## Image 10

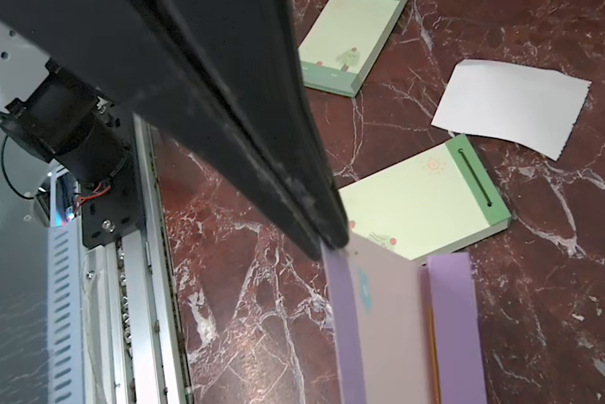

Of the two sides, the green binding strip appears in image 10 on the right.
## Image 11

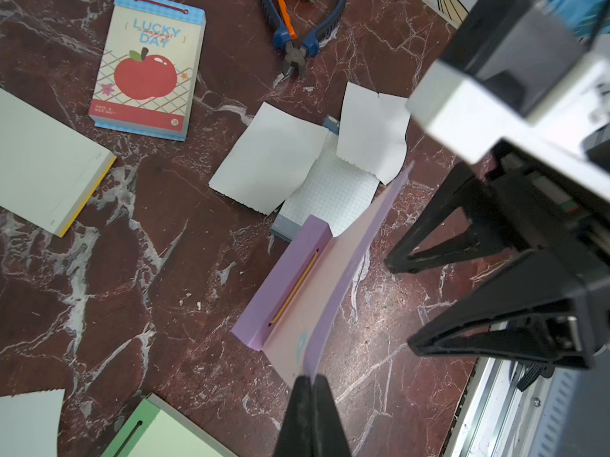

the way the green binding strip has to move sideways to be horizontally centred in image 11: right.
